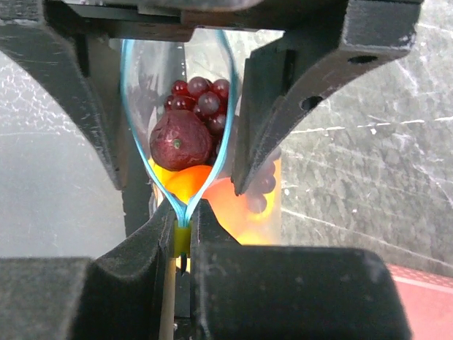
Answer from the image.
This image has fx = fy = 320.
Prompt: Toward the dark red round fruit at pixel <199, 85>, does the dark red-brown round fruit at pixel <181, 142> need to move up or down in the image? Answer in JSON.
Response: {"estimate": "up"}

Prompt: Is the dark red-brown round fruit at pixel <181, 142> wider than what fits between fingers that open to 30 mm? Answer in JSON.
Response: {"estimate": true}

